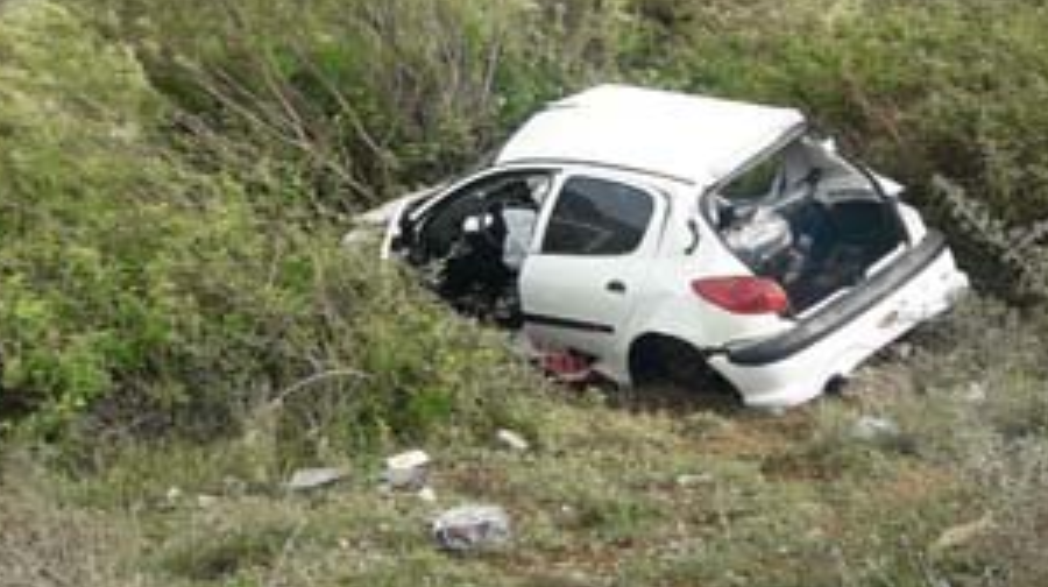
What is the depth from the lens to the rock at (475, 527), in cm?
791.8
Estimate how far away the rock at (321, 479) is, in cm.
902.3
